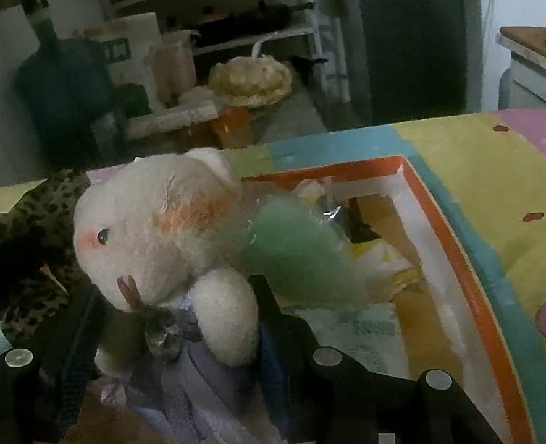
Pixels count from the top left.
what depth is point [97, 214] at -> Its depth is about 9.7 centimeters.
what depth is point [102, 290] at -> Its depth is about 9.5 centimeters.
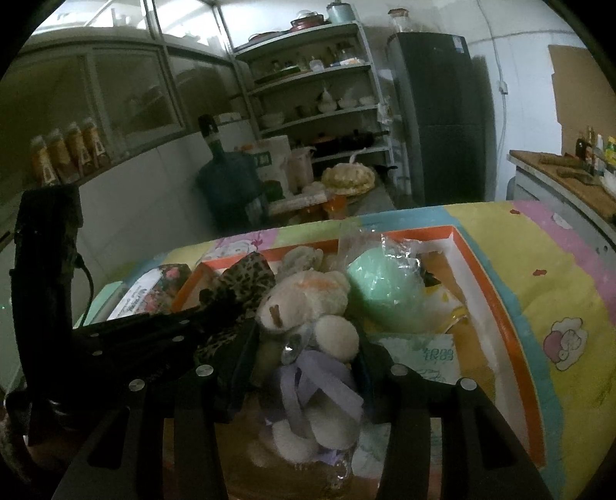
what depth is point [369, 159] at -> Its depth is about 177.8 centimeters.
what depth is point [164, 283] at -> Its depth is about 23.2 centimeters.
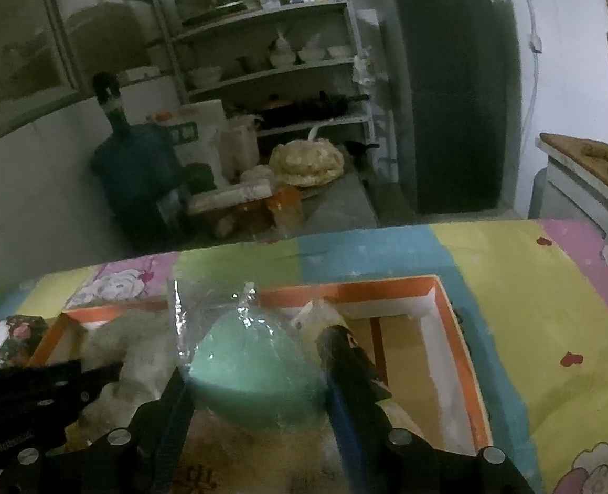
what depth is point [32, 231] at -> Its depth is about 57.6 centimeters.
what depth is point [442, 259] at -> Its depth is about 25.6 centimeters.
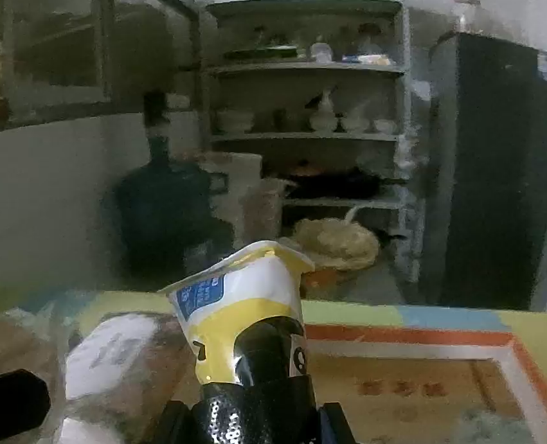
what depth is point [9, 229] at -> Its depth is about 61.6 centimeters.
what depth is point [443, 225] at -> Its depth is about 185.1 centimeters.
